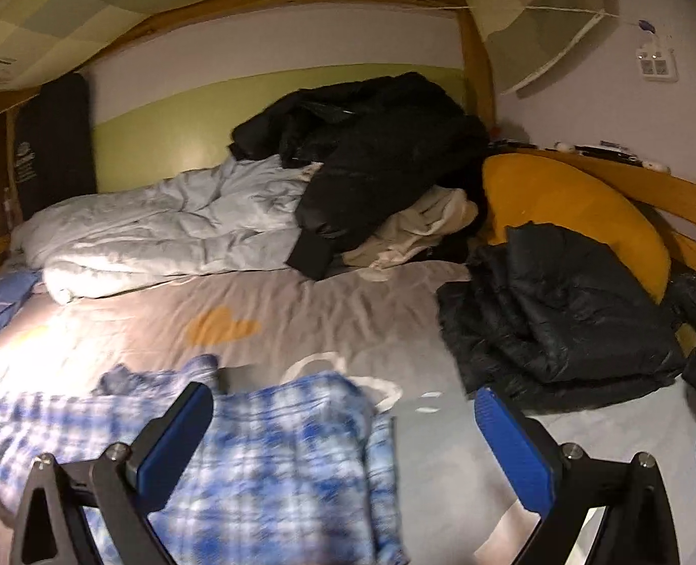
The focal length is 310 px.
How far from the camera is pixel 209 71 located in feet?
2.675

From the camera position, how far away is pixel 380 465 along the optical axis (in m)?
0.214

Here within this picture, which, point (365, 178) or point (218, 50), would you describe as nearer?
point (365, 178)

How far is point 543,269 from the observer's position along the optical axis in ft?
0.850

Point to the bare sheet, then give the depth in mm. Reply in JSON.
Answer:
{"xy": [297, 298], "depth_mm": 551}

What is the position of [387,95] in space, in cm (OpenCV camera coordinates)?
(10.8, -51.8, 74.3)

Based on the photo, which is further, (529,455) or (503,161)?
(503,161)

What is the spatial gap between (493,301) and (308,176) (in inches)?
24.50

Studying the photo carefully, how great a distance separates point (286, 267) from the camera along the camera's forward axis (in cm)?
67.2

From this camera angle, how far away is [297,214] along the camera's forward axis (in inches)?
24.69

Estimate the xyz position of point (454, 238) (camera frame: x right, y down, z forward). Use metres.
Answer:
(0.245, -0.103, 0.687)

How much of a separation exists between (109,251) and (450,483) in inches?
35.61

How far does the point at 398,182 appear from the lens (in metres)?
0.630

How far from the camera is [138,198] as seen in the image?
85.8cm

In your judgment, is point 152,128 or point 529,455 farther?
point 152,128

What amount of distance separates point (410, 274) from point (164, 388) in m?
0.468

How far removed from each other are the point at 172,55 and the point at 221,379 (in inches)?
44.24

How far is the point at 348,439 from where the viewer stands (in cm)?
22.6

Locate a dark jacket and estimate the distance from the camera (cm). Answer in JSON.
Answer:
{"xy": [560, 318], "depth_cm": 24.0}
